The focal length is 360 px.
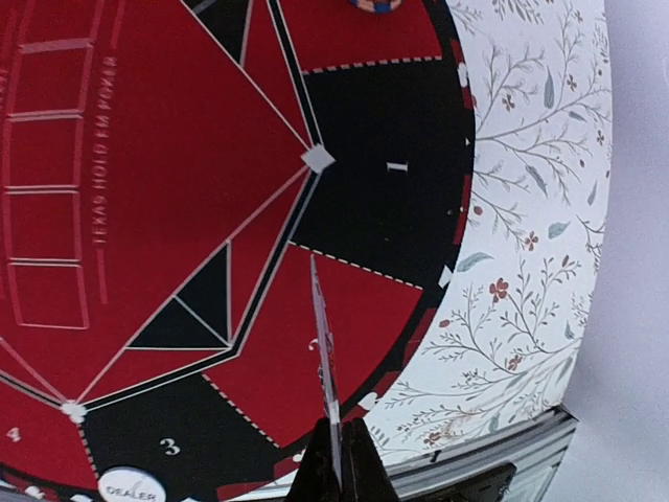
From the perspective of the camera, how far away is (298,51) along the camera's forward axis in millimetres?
163

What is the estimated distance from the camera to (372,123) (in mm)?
183

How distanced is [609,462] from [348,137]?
46.3cm

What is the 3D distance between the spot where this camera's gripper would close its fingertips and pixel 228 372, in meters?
0.112

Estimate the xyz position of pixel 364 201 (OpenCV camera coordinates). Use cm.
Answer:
(1.5, -2.6, 19.1)

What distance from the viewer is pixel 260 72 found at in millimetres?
159

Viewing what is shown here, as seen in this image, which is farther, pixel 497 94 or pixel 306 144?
pixel 497 94

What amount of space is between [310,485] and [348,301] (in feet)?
0.461

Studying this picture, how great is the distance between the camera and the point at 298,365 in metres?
0.198

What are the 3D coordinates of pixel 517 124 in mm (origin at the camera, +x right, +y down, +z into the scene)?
(127, -87, 218)

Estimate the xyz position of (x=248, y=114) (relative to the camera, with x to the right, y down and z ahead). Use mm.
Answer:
(-43, -65, 162)

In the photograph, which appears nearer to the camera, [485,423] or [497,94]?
[497,94]

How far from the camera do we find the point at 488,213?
22.2 centimetres

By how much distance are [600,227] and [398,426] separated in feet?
0.843

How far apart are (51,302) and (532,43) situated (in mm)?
356

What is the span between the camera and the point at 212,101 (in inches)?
6.10

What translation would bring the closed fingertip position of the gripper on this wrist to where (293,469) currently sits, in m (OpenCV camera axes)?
(-0.031, 0.100, 0.120)

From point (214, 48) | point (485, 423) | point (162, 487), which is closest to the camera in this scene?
point (214, 48)

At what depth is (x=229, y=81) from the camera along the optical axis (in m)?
0.155

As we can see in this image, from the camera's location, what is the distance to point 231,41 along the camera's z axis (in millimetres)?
151

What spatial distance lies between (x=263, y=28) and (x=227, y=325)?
15.5 centimetres

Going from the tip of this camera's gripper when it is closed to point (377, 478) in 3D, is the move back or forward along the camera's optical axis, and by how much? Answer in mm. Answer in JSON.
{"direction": "back", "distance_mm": 31}

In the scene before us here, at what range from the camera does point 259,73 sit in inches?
6.27

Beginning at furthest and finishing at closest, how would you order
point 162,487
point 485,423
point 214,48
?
1. point 485,423
2. point 162,487
3. point 214,48

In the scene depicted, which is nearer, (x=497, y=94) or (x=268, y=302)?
(x=268, y=302)

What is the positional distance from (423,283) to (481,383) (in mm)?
114

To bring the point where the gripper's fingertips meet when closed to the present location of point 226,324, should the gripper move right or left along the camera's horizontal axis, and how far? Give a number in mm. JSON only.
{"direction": "left", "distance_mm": 59}
